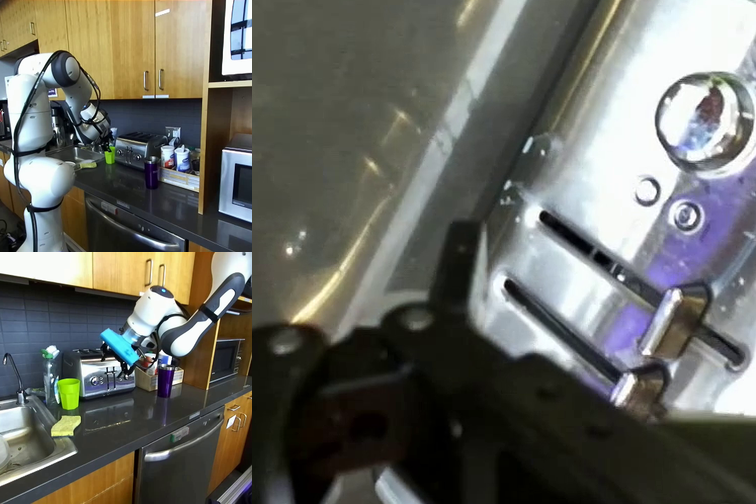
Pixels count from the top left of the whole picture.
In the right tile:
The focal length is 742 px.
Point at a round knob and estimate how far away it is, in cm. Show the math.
Location: (707, 122)
Opposite edges: (664, 148), (748, 92)
Size in the image = sqrt((748 - 664)^2 + (148 - 92)^2) = 101 px
Real size ≈ 3.5 cm
Depth = focal length * real size / size in the image = 742 * 3.5 / 101 = 25.7 cm
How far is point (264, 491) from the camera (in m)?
0.081
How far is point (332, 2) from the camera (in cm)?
27.6
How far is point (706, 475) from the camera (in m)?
0.075
